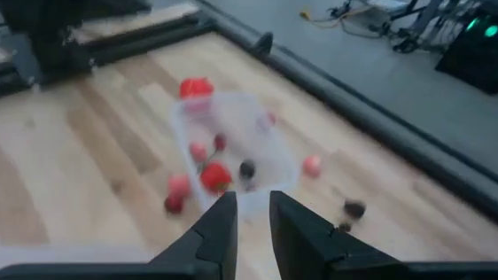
You point straight at the dark berry at (354, 207) after moving 163 millimetres right and 153 millimetres down.
Projected onto the approach axis, the distance from the fingertips to the dark berry at (354, 207) comes to 244 millimetres.
Only counting the approach direction, the dark round fruit at (247, 169) is forward of the fingertip plane by 287 millimetres.
